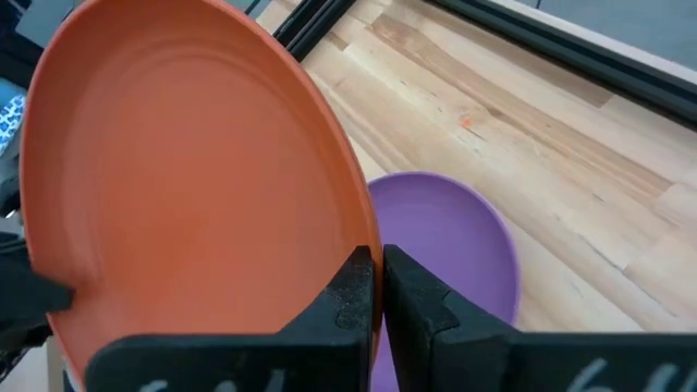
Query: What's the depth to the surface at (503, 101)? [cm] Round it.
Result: Approx. 34 centimeters.
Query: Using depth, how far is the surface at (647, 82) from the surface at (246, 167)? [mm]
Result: Approx. 312 millimeters.
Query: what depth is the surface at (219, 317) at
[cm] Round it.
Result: Approx. 15 centimeters.
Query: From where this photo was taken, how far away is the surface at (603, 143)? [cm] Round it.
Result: Approx. 28 centimeters.
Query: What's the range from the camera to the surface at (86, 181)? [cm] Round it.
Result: Approx. 17 centimeters.
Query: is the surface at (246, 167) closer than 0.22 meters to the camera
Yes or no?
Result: Yes.
